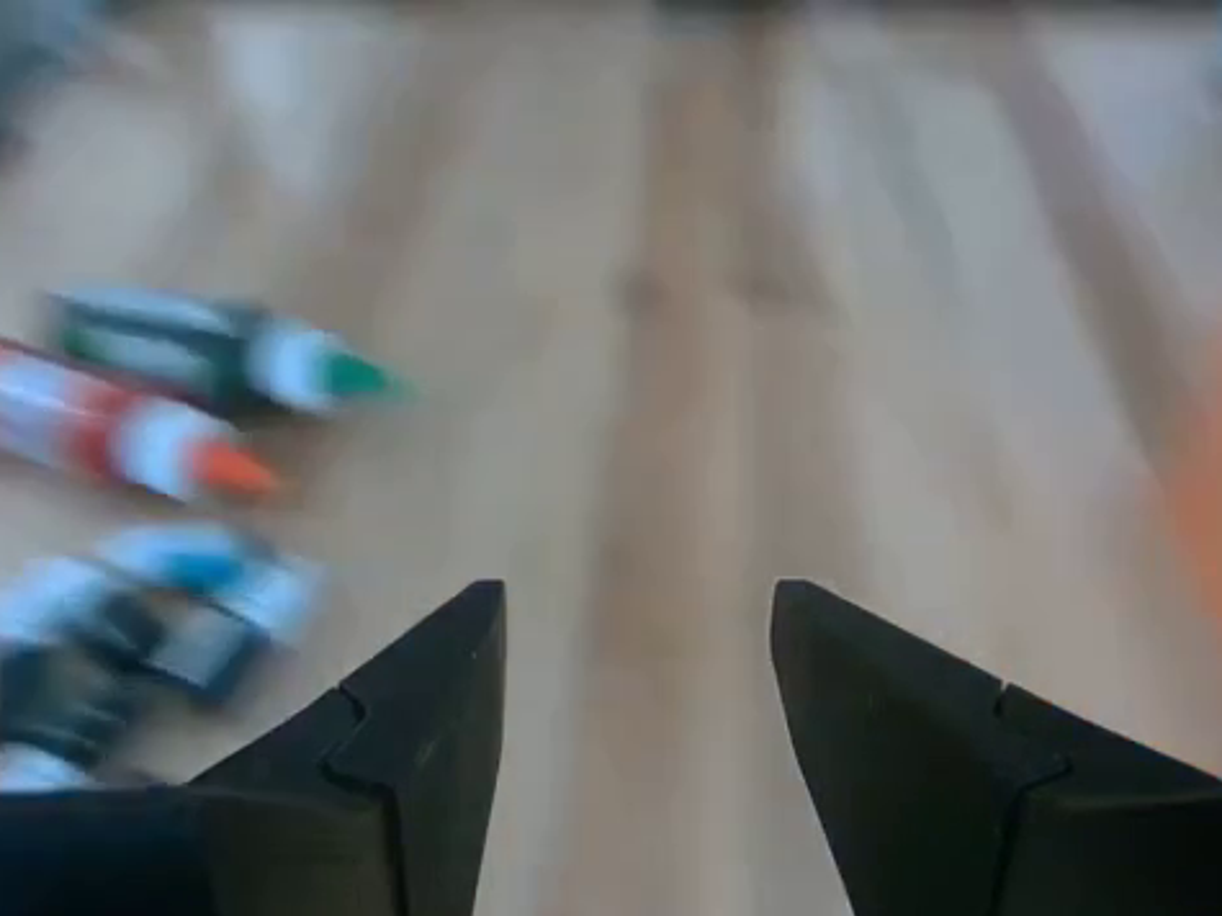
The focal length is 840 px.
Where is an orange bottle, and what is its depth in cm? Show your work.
Position in the image: (52, 412)
Edges: (80, 471), (112, 381)
Span in pixels = sqrt((112 - 80)^2 + (471 - 381)^2) = 96 px
Real span ≈ 2.9 cm
Depth = focal length * real span / span in pixels = 840 * 2.9 / 96 = 25.4 cm
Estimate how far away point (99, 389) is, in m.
0.251
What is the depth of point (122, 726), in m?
0.207
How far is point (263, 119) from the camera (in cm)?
41.9
